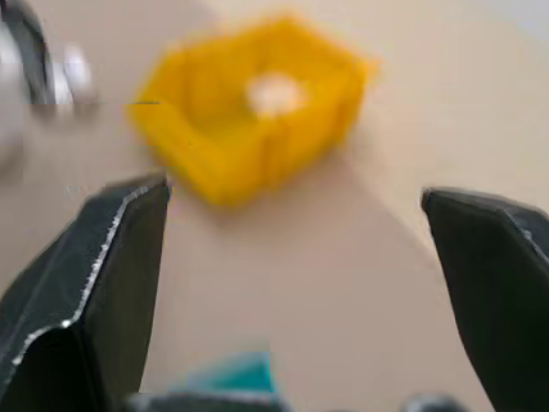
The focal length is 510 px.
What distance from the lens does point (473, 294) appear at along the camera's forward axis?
0.274 feet

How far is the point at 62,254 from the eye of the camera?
0.212ft

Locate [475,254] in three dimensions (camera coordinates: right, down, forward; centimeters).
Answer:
(3.2, 0.8, 8.3)

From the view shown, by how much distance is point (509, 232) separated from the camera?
0.07m

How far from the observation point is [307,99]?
356mm

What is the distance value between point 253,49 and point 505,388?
1.288 feet

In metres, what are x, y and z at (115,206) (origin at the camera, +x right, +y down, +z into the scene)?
(-0.023, 0.000, 0.073)

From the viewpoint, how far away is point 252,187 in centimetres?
37.7

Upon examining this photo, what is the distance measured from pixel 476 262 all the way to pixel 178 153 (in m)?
0.31

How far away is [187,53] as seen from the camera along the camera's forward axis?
377 millimetres

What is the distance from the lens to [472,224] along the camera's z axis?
0.271ft

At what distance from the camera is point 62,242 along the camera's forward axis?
67 millimetres

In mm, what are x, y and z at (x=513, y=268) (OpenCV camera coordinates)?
(33, 9, 72)

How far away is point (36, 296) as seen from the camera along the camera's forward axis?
6.0 centimetres

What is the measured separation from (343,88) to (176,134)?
13.1 centimetres
